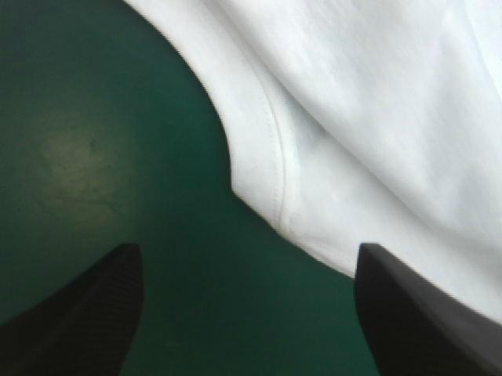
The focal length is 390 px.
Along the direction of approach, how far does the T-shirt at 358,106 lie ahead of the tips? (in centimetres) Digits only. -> 4.8
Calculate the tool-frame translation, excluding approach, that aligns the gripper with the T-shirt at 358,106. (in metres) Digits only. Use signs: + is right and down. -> [+0.041, -0.041]
